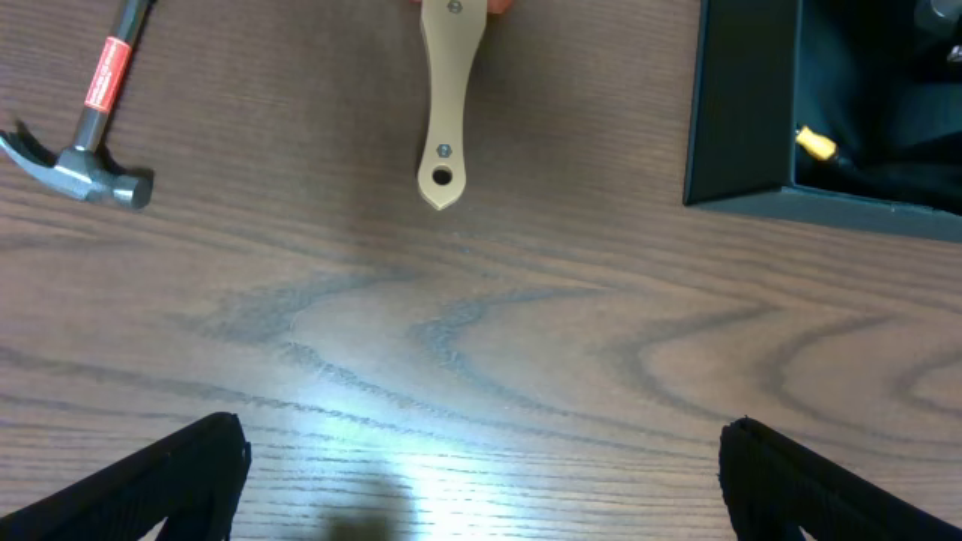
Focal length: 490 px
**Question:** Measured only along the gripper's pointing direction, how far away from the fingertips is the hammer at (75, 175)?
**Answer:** The approach depth from the fingertips to the hammer at (75, 175) is about 15.2 cm.

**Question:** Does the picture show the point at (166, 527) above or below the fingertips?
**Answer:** The point at (166, 527) appears below the fingertips in the picture.

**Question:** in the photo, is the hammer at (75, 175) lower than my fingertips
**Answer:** No.

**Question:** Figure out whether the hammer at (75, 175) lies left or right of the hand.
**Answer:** In the photo, the hammer at (75, 175) is found to the left of the gripper.

